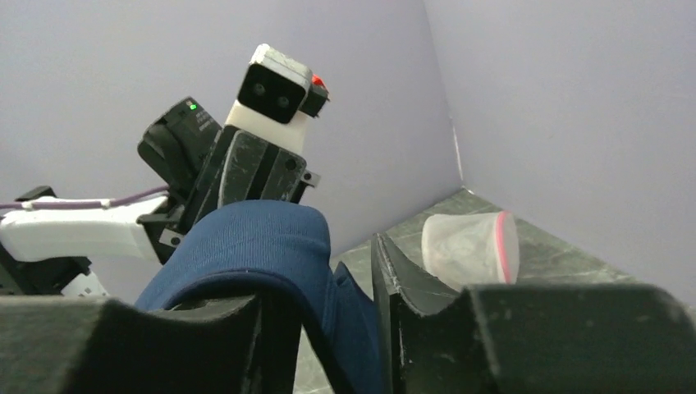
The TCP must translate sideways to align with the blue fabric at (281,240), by 0.02 m to the left.
